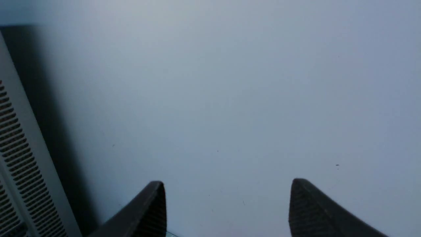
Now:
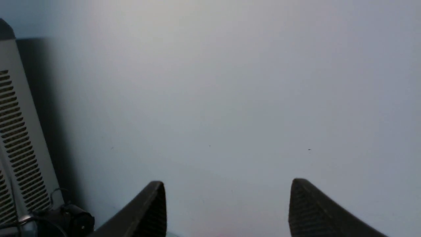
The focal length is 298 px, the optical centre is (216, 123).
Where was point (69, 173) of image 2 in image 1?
[72, 168]
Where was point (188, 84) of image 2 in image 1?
[192, 80]
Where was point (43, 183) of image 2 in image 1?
[43, 181]
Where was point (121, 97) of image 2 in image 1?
[117, 92]
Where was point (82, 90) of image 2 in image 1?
[77, 83]
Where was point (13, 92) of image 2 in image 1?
[3, 85]
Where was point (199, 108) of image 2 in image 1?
[205, 109]
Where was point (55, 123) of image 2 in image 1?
[53, 116]
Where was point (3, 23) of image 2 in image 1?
out of view
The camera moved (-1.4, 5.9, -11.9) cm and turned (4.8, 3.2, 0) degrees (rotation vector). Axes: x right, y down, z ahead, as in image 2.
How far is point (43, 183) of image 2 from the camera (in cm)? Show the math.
In image 1: (43, 181)
Lens distortion: small
Without the rotation = (43, 181) rotated by (-4.8, -3.2, 0) degrees = (16, 210)
Disparity in x = 16 − 43 = -27 px
Pixels from centre = 16 − 216 = -200 px
Depth = (focal length × move right − pixels from centre × move ahead) / disparity = (298 × (-1.4) − (-200) × (-11.9)) / (-27) = (-417.2 − 2380) / (-27) = -2797.2 / (-27) = 103.6 cm
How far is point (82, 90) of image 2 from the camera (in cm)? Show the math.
In image 1: (77, 83)
Lens distortion: small
Without the rotation = (77, 83) rotated by (-4.8, -3.2, 0) degrees = (57, 107)
Disparity in x = 57 − 82 = -25 px
Pixels from centre = 57 − 216 = -159 px
Depth = (focal length × move right − pixels from centre × move ahead) / disparity = (298 × (-1.4) − (-159) × (-11.9)) / (-25) = (-417.2 − 1892.1) / (-25) = -2309.3 / (-25) = 92.4 cm
